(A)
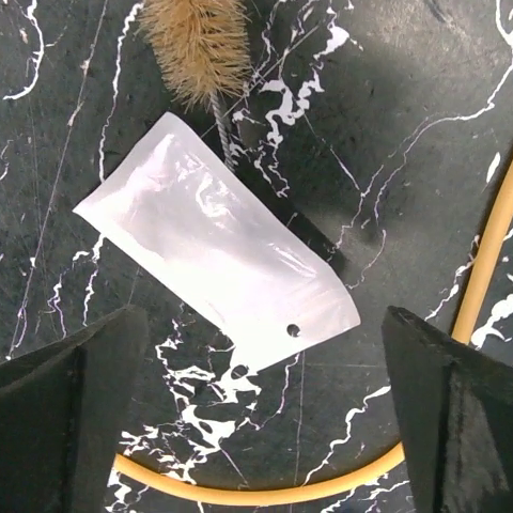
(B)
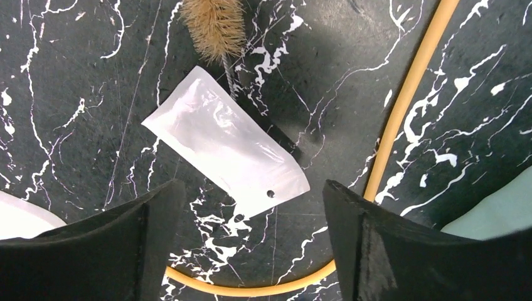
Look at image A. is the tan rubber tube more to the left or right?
right
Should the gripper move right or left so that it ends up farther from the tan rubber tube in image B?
left
